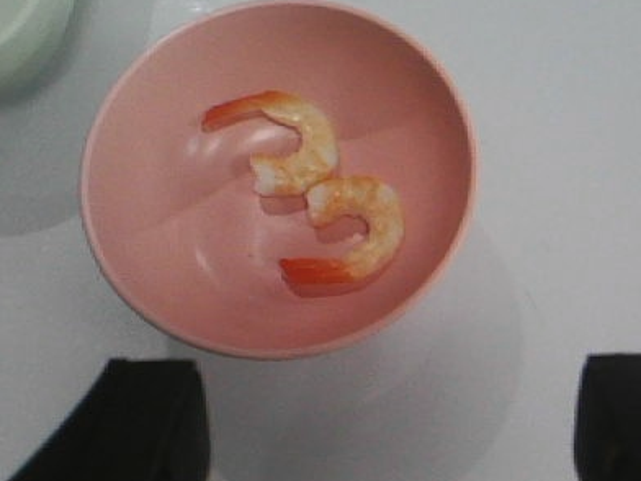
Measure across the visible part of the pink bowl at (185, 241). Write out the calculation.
Physical size ≈ 13.2 cm
Edges: (82, 179), (475, 179)
Size in pixels = 475 - 82 = 393 px
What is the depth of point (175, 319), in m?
0.26
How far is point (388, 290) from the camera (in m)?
0.28
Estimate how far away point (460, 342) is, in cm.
31.0
